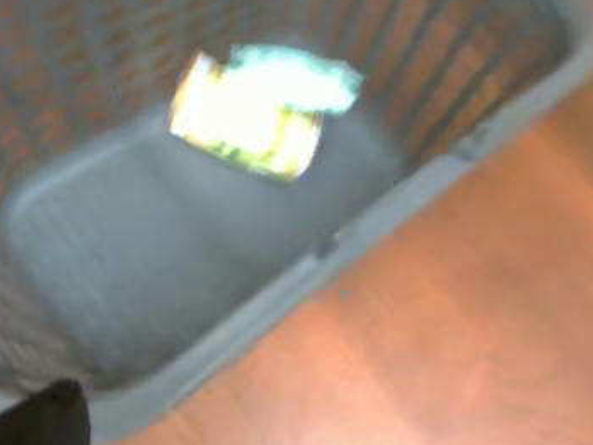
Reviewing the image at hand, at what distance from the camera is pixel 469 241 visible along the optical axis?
58.8 centimetres

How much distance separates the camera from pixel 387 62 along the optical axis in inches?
20.61

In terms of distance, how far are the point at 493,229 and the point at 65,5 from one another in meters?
0.46

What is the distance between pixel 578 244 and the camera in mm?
610

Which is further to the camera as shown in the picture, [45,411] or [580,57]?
[580,57]

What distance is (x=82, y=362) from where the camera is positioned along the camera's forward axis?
451 mm

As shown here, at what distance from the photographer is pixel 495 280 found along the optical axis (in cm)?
57.3

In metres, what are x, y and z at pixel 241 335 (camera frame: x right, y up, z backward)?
(-0.021, -0.043, -0.217)

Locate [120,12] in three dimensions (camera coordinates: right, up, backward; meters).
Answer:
(-0.135, 0.162, -0.438)

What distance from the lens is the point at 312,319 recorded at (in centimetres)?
52.8

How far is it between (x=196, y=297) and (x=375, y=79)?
0.895ft

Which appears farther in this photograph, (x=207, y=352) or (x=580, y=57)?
(x=580, y=57)

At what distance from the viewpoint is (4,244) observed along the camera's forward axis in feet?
1.56

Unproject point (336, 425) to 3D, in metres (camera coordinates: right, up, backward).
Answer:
(0.037, -0.180, -0.492)

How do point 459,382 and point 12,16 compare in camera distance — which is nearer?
point 12,16

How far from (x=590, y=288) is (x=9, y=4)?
597mm

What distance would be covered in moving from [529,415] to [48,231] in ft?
1.56

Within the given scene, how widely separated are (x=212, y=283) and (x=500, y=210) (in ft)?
1.09

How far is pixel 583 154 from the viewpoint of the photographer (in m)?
0.67

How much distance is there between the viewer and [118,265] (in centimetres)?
49.1

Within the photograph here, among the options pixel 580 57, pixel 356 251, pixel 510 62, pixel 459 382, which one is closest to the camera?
pixel 356 251

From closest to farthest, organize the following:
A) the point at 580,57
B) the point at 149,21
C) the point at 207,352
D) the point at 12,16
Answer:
the point at 207,352, the point at 580,57, the point at 12,16, the point at 149,21

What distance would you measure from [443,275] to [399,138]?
14.9cm
